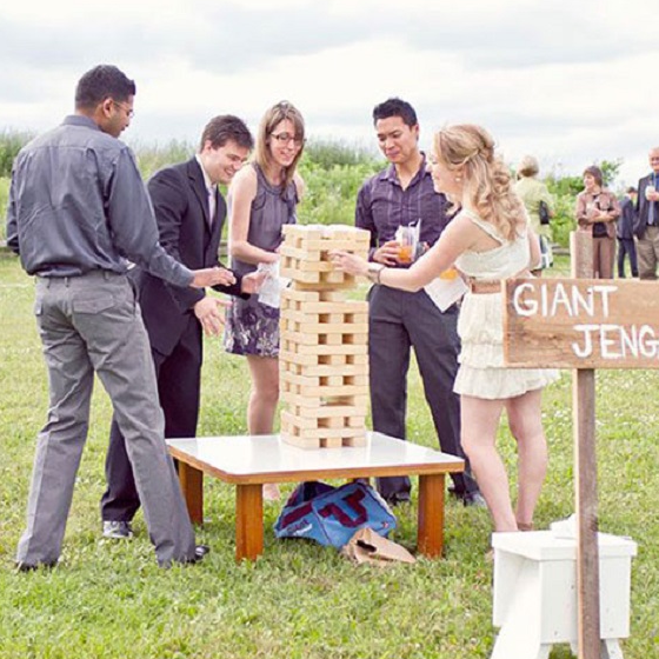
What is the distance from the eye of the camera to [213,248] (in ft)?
21.2

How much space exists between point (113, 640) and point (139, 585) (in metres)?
0.72

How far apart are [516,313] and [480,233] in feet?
3.62

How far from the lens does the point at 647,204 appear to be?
58.4 ft

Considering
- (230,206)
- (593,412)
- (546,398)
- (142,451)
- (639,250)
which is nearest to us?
(593,412)

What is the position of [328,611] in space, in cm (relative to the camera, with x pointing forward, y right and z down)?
(500, 0, 105)

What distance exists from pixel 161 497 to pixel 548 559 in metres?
1.88

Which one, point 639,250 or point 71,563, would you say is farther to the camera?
point 639,250

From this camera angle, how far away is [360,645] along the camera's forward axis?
4.64 m

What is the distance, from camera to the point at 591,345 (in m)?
4.38

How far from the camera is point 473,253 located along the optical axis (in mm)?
5442

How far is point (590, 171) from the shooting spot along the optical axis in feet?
56.6

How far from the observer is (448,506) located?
22.7 feet

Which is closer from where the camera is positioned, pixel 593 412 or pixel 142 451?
pixel 593 412

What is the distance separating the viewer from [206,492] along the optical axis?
281 inches

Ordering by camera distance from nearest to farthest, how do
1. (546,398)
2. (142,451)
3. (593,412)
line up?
(593,412) → (142,451) → (546,398)

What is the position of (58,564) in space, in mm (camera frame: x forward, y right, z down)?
(5649, -1143, 989)

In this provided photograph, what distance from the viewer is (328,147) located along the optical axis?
3582 centimetres

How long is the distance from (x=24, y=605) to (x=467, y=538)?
2.14 m

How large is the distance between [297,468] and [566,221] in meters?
26.4

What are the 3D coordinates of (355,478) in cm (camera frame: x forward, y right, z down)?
(626, 12, 70)

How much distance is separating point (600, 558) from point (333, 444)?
6.37 ft

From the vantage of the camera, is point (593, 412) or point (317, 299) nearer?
point (593, 412)
